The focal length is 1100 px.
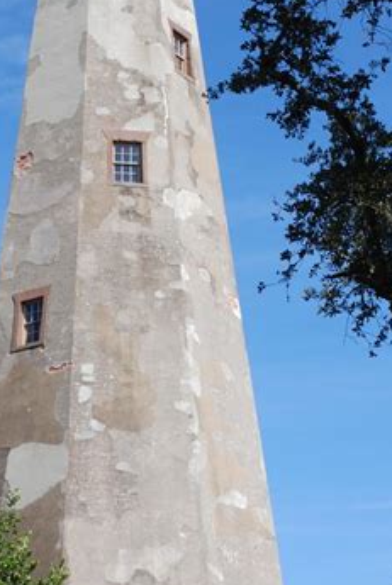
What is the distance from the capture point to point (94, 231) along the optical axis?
23.7 meters

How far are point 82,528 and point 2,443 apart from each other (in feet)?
9.63

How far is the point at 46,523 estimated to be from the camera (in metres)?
20.6

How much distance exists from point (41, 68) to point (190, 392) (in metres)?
9.34

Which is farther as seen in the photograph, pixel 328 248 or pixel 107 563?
pixel 107 563

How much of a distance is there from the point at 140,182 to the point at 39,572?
9.06 metres

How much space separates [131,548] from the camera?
20525 millimetres

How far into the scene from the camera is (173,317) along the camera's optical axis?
23061mm

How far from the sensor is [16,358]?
2309 centimetres

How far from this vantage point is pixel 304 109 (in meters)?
13.6

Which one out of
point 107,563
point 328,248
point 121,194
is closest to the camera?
point 328,248

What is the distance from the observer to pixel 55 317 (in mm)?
22902

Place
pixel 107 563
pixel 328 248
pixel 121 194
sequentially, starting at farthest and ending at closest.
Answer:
1. pixel 121 194
2. pixel 107 563
3. pixel 328 248

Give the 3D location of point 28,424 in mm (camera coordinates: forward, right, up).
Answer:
(22082, -3406, -2684)

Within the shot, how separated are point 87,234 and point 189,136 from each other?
3.98 meters

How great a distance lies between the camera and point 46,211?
24412 millimetres

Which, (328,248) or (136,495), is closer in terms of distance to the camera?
(328,248)

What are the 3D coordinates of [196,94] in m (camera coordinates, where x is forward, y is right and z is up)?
(27.06, -0.01, 4.83)

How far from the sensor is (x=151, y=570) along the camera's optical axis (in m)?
20.4

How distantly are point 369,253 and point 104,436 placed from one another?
33.0 feet

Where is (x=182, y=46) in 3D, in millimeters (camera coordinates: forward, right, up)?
(27355, -348, 6044)

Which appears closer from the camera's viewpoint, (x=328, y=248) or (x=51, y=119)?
(x=328, y=248)

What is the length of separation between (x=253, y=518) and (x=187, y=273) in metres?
5.36
